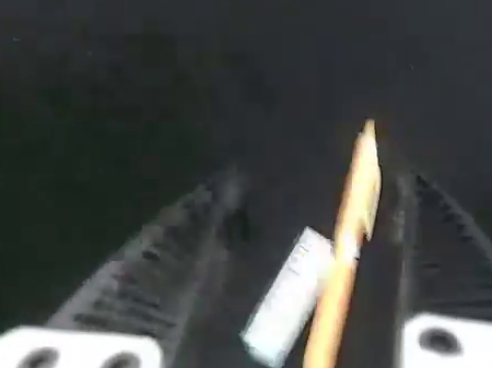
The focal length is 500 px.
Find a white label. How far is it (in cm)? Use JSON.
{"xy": [289, 295], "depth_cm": 24.7}
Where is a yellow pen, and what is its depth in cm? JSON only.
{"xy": [356, 193], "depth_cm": 27.0}
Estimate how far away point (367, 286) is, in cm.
25.8
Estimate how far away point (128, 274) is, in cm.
9.5
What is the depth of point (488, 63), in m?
0.32
